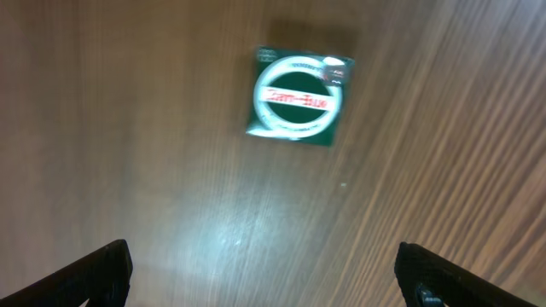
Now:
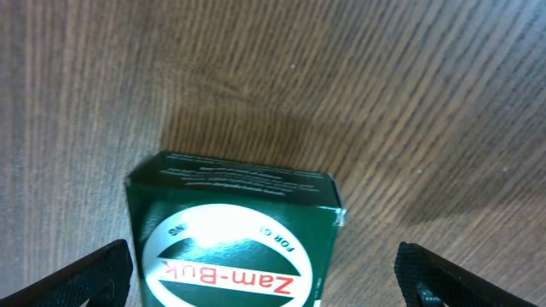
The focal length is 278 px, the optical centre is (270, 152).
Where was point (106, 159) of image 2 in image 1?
[118, 217]
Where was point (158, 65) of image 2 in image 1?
[129, 184]
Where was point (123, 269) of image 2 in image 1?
on the gripper
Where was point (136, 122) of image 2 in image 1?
[126, 203]
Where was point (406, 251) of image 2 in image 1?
on the gripper
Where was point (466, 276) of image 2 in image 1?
on the gripper
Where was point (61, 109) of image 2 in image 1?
[100, 201]
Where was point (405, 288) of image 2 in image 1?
on the gripper
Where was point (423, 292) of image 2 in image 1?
on the gripper
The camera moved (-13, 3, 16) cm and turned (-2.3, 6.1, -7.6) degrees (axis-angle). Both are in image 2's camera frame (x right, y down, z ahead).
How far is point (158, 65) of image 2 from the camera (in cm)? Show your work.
Match in image 1: (129, 184)
Lens distortion: small
Without the rotation = (129, 184) rotated by (2.3, -6.1, 7.6) degrees = (87, 152)
Disparity in y = 152 - 65 = 87 px
Pixels from centre = 152 - 152 = 0 px
Depth = (focal length * move down - pixels from centre * move ahead) / disparity = (278 * 3 - 0 * 16) / 87 = (834 - 0) / 87 = 834 / 87 = 9.6 cm
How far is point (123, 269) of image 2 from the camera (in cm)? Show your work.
Match in image 1: it moves with the camera, so can't triangulate
Estimated depth ~ 8.9 cm
